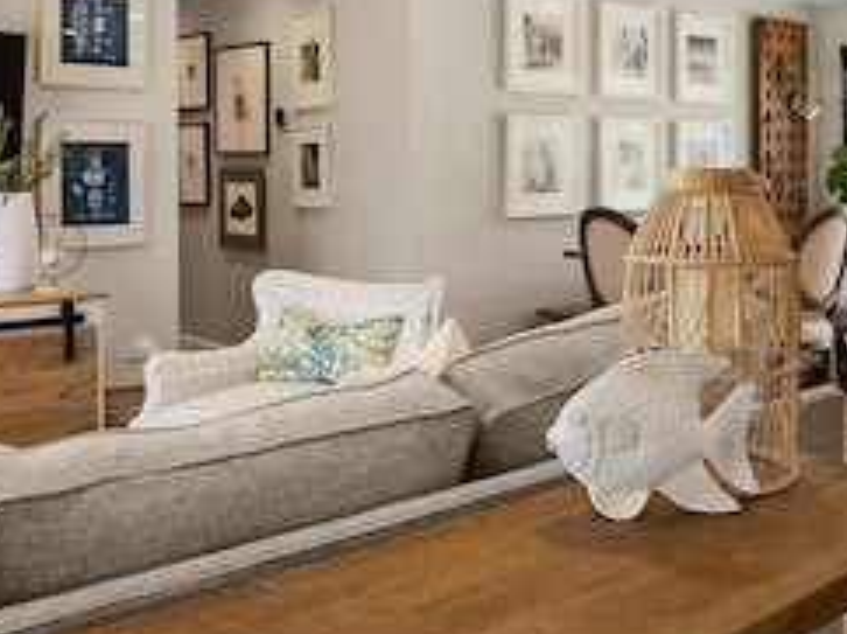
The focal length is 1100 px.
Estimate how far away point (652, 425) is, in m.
1.296
